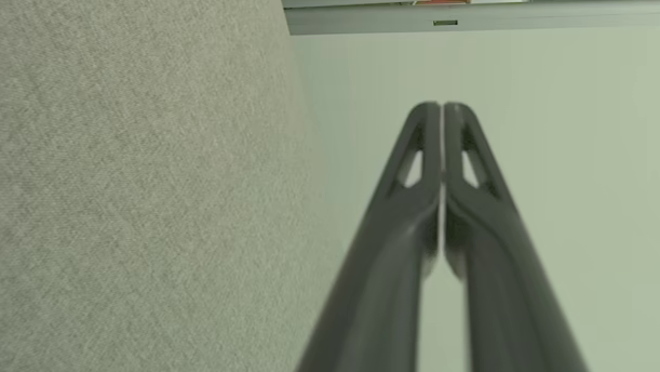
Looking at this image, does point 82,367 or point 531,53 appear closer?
point 82,367

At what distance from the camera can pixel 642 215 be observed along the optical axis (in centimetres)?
88.0

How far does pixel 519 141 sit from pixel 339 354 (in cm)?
82.4

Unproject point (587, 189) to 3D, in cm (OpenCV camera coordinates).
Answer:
(44.1, 1.2, 86.4)

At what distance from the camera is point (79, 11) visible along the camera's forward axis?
20.7 cm

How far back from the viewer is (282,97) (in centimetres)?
40.6

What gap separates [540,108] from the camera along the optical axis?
30.49 inches

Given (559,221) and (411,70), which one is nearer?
(411,70)

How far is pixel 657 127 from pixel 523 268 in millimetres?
846

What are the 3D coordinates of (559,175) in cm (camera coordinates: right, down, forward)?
(38.7, -1.3, 85.6)

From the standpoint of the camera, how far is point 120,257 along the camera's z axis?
9.54 inches

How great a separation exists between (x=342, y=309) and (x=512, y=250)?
0.02m

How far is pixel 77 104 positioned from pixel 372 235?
171 mm

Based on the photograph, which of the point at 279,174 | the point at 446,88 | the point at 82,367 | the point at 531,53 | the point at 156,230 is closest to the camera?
the point at 82,367

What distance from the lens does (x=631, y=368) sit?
1186 mm

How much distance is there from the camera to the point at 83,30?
0.21 metres

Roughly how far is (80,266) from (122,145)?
4.9 centimetres

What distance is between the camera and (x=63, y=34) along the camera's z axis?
202 millimetres

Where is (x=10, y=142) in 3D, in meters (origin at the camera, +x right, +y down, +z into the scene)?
(-0.102, -0.015, 0.187)

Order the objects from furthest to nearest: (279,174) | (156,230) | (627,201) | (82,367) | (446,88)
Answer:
(627,201) > (446,88) > (279,174) > (156,230) > (82,367)

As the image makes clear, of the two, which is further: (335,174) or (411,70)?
(335,174)

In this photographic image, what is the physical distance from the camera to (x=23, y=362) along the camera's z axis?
0.20 meters

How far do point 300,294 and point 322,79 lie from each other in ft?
1.46
